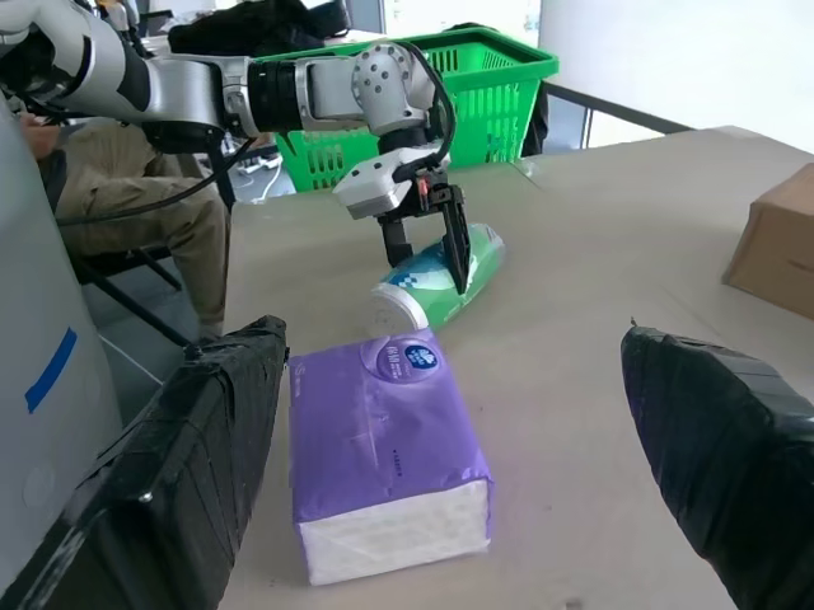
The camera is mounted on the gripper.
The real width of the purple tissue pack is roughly 86 millimetres.
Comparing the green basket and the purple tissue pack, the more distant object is the green basket.
